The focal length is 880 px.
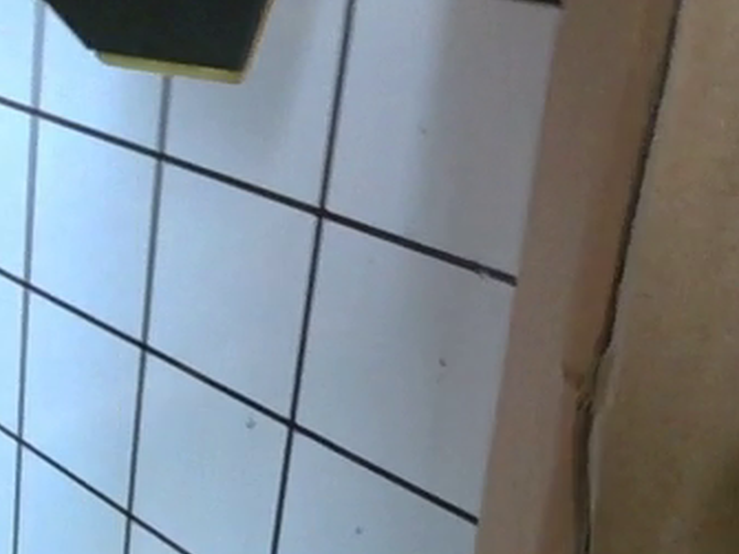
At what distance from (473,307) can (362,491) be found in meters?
0.103

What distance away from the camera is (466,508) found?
35.0cm

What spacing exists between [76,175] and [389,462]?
226 millimetres

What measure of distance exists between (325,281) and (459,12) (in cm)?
12.6

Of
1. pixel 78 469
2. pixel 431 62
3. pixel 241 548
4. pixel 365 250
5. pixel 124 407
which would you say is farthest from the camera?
pixel 78 469

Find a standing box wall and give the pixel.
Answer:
[735, 239]

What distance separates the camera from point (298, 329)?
0.386 metres

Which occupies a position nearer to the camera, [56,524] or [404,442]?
[404,442]

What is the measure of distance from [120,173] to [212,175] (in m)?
0.065

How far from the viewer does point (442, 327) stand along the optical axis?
341 millimetres

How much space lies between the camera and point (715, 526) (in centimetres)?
11.5

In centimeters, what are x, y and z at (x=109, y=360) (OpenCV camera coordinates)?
(-13.7, 4.4, 46.9)

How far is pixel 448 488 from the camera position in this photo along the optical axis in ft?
1.160

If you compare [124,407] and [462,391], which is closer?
[462,391]

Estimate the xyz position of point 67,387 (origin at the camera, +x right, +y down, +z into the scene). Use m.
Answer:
(-0.168, 0.061, 0.497)

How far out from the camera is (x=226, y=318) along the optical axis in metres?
0.411

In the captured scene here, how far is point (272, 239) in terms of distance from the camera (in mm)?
385

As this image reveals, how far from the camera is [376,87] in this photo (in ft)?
1.110
